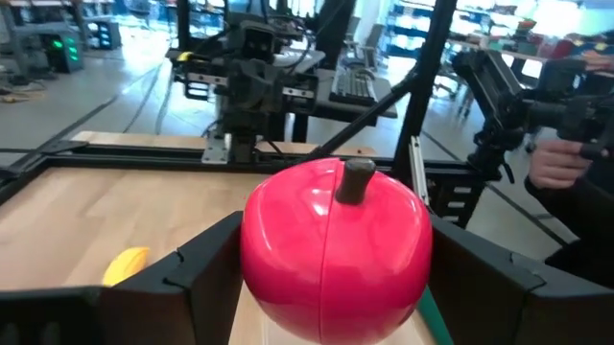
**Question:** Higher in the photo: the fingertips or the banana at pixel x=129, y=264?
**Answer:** The fingertips

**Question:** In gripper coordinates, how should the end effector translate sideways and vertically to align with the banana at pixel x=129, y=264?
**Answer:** 228 millimeters to the left, 171 millimeters down

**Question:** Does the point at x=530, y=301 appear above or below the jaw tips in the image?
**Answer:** Below

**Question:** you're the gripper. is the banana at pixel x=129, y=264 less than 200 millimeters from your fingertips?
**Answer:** No

